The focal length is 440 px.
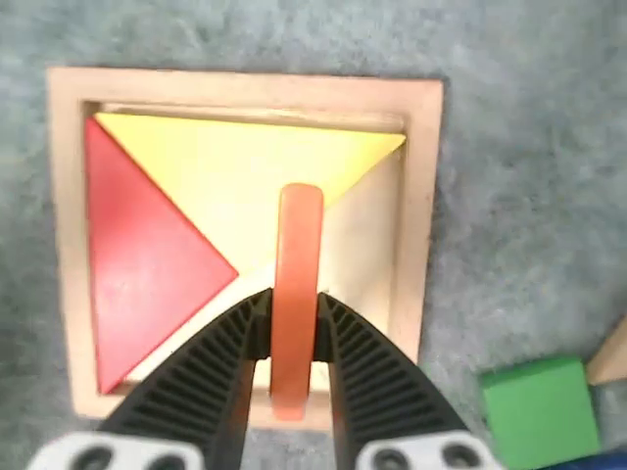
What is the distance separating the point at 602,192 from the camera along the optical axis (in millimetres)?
150

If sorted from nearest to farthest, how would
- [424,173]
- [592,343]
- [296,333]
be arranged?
[296,333] < [424,173] < [592,343]

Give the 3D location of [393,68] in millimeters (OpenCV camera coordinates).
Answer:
(27, -52, 144)

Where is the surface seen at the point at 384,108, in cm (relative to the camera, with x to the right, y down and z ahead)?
(2.3, -3.8, 13.8)

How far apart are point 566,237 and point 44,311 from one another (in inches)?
7.44

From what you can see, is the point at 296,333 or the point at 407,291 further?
the point at 407,291

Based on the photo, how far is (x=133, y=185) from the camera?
0.477 ft

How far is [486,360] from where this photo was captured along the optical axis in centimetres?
16.5

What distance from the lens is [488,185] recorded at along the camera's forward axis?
0.494 ft

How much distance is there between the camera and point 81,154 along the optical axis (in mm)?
144

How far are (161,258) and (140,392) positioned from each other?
0.234 feet

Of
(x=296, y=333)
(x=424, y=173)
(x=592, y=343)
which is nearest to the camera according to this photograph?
(x=296, y=333)

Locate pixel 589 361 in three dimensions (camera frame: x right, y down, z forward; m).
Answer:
(0.103, 0.048, 0.163)

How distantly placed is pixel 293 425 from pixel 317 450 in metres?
0.023

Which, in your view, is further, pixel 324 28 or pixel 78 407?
pixel 78 407

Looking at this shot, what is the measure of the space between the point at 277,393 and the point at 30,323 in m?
0.109

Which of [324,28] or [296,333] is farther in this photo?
[324,28]

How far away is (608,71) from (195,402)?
0.154 m

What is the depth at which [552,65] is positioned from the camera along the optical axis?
0.465 feet

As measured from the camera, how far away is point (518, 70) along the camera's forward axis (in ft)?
0.468

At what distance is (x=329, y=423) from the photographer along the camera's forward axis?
15.8 centimetres

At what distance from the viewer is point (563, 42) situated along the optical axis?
0.460 ft
